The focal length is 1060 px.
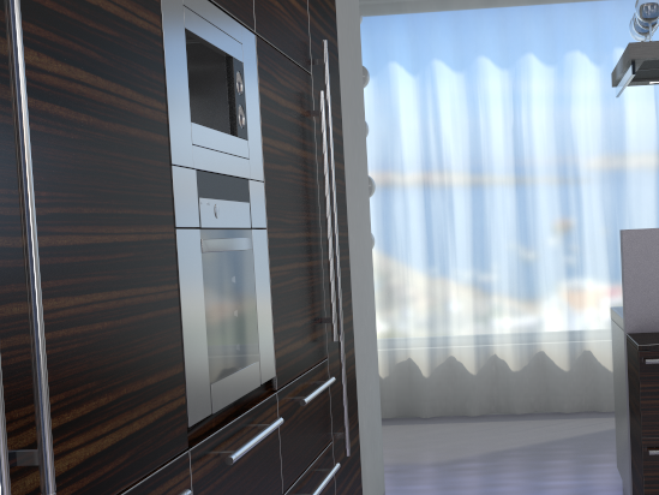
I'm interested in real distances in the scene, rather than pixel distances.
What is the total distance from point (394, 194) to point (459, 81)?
3.00 ft

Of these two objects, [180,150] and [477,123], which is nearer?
[180,150]

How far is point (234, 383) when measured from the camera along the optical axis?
103 inches

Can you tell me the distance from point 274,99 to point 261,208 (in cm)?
41

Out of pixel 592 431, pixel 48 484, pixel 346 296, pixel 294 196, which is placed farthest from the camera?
pixel 592 431

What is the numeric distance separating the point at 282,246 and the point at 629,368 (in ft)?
6.25

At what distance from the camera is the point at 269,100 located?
3.14 metres

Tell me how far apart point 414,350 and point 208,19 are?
5.28 meters

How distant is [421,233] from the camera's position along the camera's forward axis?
297 inches

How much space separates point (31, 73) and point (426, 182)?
19.7ft

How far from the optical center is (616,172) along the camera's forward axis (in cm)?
732

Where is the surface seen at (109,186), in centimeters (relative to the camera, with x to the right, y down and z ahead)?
(-38, -10, 191)

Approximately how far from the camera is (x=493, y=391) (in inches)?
297

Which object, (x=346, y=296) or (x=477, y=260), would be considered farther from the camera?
(x=477, y=260)

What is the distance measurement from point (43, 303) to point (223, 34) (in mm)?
1243

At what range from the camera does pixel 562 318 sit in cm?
738

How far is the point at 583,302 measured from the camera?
7419mm

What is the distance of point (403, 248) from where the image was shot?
25.0 feet

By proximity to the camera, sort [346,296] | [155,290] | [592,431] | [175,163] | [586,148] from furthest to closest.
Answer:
[586,148], [592,431], [346,296], [175,163], [155,290]

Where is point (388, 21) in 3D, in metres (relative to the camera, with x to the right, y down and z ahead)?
(0.42, -1.60, 7.63)

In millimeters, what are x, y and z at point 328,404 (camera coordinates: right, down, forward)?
(-4, 555, 3771)

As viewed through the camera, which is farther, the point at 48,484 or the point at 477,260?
the point at 477,260

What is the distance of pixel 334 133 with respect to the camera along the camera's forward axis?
13.8 ft
